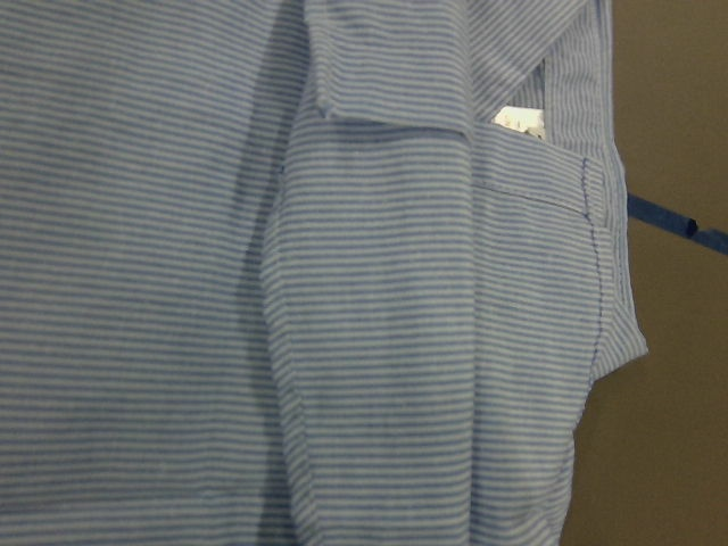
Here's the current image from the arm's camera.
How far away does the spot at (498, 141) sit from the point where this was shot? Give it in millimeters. 187mm
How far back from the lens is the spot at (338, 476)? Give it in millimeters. 147mm
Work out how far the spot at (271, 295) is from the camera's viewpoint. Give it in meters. 0.154m
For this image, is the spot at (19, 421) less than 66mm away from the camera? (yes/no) no
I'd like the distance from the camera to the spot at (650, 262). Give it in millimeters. 218mm
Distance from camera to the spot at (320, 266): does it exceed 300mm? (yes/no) no
